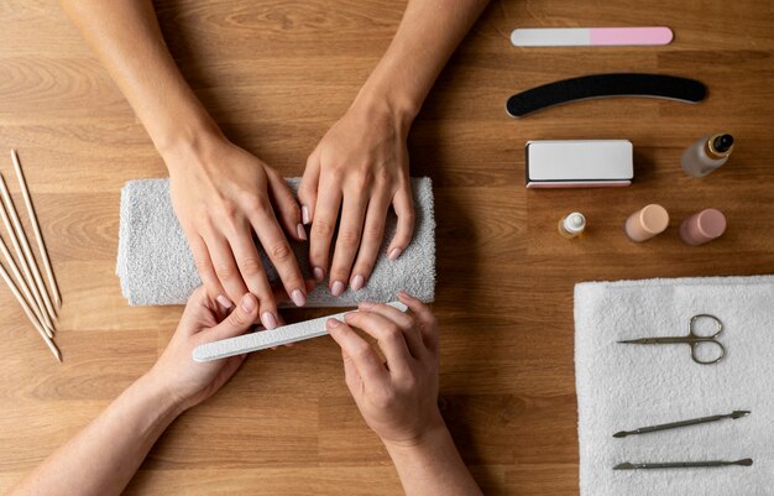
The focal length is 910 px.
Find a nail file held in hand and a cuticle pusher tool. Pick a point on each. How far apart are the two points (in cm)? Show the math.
Nail file held in hand: at (270, 337), depth ≈ 76.8 cm
Cuticle pusher tool: at (683, 423), depth ≈ 80.6 cm
Offset in the image plane ≈ 36.9 cm
Depth offset = 80.6 − 76.8 = 3.8 cm
Straight-line distance = √(offset in the image plane² + depth offset²) = √(36.9² + 3.8²) = 37.1 cm
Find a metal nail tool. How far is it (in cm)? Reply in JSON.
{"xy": [683, 464], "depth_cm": 80.4}
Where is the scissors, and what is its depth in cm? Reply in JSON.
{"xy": [691, 338], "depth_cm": 81.3}
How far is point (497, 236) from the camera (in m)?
0.838
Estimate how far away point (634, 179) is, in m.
0.844
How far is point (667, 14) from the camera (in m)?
0.853
